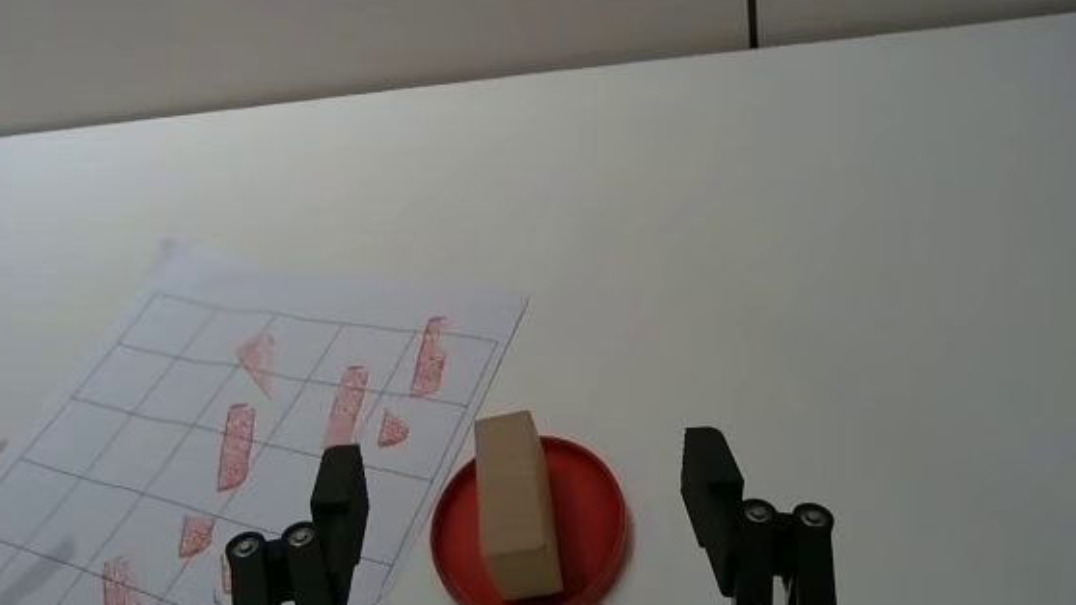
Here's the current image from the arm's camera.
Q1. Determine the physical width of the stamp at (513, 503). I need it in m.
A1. About 0.020 m, judging by the image.

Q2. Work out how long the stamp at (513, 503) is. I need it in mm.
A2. My estimate is 53 mm.

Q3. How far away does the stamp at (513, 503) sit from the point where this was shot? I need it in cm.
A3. 21.2 cm or so.

